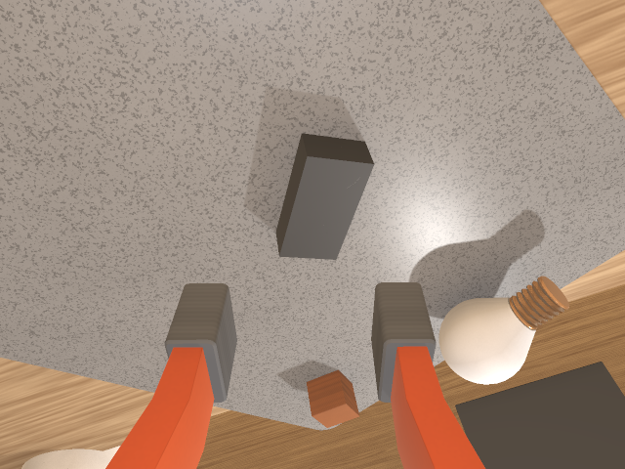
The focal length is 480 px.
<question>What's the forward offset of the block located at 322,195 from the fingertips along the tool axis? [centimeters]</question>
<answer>About 12 centimeters along the axis.</answer>
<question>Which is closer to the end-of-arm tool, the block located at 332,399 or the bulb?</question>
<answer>It's the bulb.</answer>
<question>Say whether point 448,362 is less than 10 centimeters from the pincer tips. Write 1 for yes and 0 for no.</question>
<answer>0</answer>
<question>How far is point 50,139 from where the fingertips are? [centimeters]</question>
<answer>Estimated at 16 centimeters.</answer>
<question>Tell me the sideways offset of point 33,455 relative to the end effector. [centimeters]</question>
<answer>That's 24 centimeters to the left.</answer>
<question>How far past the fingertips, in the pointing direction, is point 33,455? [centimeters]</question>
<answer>15 centimeters forward.</answer>
